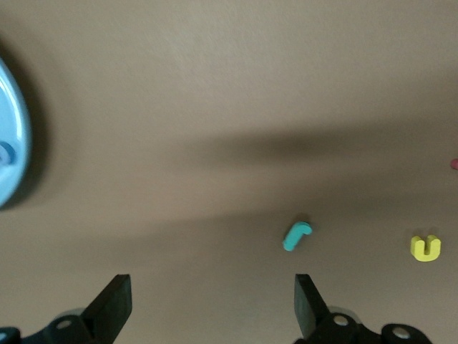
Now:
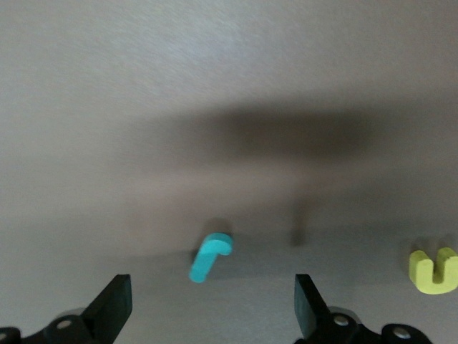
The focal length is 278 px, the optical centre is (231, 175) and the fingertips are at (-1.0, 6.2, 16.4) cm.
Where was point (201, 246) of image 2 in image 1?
[291, 228]
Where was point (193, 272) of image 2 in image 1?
[287, 244]
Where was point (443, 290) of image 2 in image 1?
[430, 259]
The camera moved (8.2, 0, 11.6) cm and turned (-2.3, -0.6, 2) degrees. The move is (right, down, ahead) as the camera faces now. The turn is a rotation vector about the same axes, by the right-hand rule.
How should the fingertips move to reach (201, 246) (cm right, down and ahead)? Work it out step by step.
Match in image 1: (291, 228)
Lens distortion: small
With the camera's turn undone = (291, 228) rotated by (2.3, 0.6, -2) degrees = (295, 214)
Disparity in x = 295 − 201 = 94 px
Pixels from centre = 295 − 231 = 64 px
Depth = (focal length × move right − pixels from centre × move ahead) / disparity = (278 × 8.2 − 64 × 11.6) / 94 = (2279.6 − 742.4) / 94 = 1537.2 / 94 = 16.4 cm
Right of the camera = (x − centre x) × depth / focal length = (201 − 231) × 16.4 / 278 = -1.8 cm
Down from the camera = (y − centre y) × depth / focal length = (246 − 175) × 16.4 / 278 = 4.2 cm
Offset = (right, down, depth) − fingertips = (-1.8, 4.2, 16.4) − (-1.0, 6.2, 16.4) = (-0.8, -2.0, 0.0) cm
Between the fingers? no
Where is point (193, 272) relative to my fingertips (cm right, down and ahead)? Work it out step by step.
Match in image 1: (287, 244)
Lens distortion: small
With the camera's turn undone = (287, 244) rotated by (2.3, 0.6, -2) degrees = (292, 230)
Disparity in x = 292 − 193 = 99 px
Pixels from centre = 292 − 231 = 61 px
Depth = (focal length × move right − pixels from centre × move ahead) / disparity = (278 × 8.2 − 61 × 11.6) / 99 = (2279.6 − 707.6) / 99 = 1572 / 99 = 15.9 cm
Right of the camera = (x − centre x) × depth / focal length = (193 − 231) × 15.9 / 278 = -2.2 cm
Down from the camera = (y − centre y) × depth / focal length = (272 − 175) × 15.9 / 278 = 5.5 cm
Offset = (right, down, depth) − fingertips = (-2.2, 5.5, 15.9) − (-1.0, 6.2, 16.4) = (-1.2, -0.7, -0.5) cm
Between the fingers? yes
